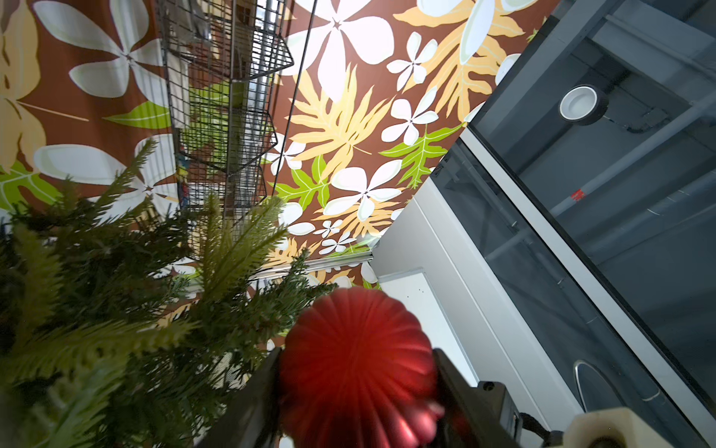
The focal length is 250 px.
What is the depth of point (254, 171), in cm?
49.9
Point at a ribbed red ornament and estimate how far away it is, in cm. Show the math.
Location: (359, 374)
Endpoints: (280, 367), (435, 367)
Apparent span = 435 - 280 = 155 px
True span ≈ 4.7 cm
Depth = focal length × true span / apparent span = 250 × 4.7 / 155 = 7.6 cm
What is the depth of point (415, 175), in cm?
77.3
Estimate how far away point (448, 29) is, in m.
0.457
